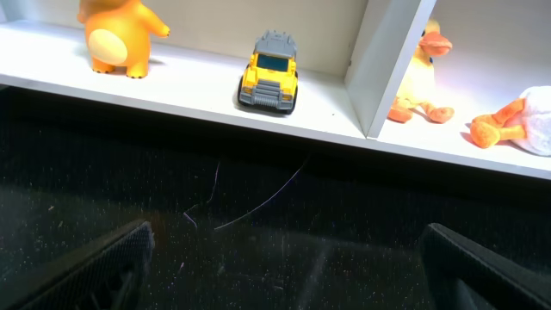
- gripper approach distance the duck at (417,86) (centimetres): 28
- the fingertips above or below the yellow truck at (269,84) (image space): below
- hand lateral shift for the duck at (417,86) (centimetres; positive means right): 16
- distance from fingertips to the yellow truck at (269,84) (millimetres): 215
